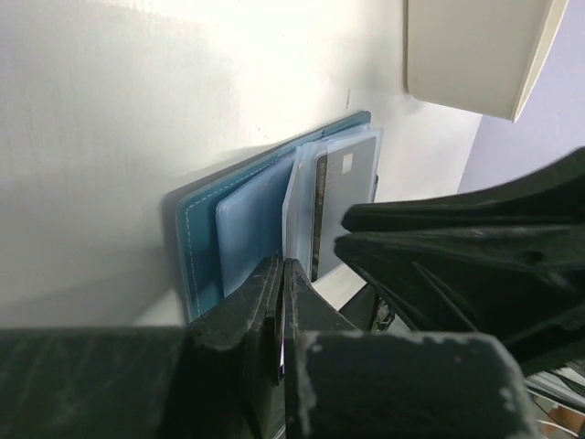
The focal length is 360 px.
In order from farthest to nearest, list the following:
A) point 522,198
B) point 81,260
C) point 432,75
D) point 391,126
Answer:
point 391,126
point 432,75
point 522,198
point 81,260

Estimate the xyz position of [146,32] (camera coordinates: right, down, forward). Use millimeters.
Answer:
(-42, -54, 100)

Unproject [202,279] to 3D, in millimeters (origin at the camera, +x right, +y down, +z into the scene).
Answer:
(-38, 23, 145)

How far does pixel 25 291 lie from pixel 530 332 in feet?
0.612

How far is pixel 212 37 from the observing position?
0.118 meters

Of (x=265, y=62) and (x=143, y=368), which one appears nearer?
(x=143, y=368)

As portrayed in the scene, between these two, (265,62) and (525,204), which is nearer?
(265,62)

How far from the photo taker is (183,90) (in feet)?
0.380

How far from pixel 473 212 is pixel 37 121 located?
0.176 m

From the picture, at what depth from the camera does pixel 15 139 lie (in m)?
0.083

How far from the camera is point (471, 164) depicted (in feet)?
2.254

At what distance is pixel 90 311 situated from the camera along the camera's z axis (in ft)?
0.379

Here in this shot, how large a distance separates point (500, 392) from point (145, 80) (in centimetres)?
11.2

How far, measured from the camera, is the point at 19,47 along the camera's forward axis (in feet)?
0.256

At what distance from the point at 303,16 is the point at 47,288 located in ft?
0.456

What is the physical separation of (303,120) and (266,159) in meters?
0.034

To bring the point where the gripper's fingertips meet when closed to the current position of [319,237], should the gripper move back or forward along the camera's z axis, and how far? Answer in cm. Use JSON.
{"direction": "forward", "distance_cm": 5.7}

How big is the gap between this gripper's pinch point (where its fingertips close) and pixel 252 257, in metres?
0.019

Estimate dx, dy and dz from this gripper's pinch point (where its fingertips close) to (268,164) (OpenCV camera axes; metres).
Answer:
(-0.008, -0.043, 0.012)

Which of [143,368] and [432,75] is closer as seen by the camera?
[143,368]

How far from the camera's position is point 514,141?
63.4 cm

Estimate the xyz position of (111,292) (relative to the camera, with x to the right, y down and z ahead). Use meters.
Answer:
(-0.062, 0.023, 0.120)

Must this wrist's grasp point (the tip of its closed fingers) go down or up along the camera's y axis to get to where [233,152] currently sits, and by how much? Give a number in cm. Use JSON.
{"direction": "up", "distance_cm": 4.5}

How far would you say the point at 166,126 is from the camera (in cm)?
11.5

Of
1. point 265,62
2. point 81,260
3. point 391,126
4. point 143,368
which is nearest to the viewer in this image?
point 143,368

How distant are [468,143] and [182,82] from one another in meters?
0.582

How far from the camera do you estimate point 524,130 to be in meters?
0.621
